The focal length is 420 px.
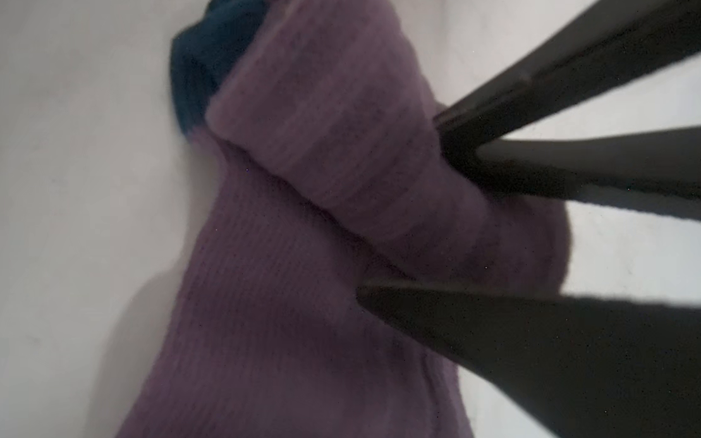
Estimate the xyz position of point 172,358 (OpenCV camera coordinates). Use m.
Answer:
(-0.037, 0.027, 0.083)

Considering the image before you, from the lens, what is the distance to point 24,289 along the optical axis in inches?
3.02

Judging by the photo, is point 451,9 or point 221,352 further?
point 451,9

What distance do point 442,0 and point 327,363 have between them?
13.0cm

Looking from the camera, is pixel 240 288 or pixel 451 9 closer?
pixel 240 288

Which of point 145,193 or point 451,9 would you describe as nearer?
point 145,193

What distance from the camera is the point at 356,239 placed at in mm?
110

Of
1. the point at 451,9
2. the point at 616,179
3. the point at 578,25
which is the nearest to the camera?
the point at 578,25

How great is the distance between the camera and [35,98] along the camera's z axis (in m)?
0.085

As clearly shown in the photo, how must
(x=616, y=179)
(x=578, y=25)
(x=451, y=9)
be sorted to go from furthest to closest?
(x=451, y=9) > (x=616, y=179) > (x=578, y=25)

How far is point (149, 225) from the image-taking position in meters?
0.092

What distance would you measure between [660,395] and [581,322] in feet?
0.035

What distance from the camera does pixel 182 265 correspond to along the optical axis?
0.309ft

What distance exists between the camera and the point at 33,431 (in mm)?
73

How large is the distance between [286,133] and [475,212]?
46 mm

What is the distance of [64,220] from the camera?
0.272ft

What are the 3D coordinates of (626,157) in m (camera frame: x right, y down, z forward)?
(0.057, -0.012, 0.097)

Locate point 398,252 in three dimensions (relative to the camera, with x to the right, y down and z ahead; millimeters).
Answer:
(10, 7, 99)

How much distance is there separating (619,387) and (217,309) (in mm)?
71

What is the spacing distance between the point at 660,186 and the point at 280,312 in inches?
3.24

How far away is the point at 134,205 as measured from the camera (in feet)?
0.299

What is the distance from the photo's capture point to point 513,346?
0.057m

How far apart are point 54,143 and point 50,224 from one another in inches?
0.65
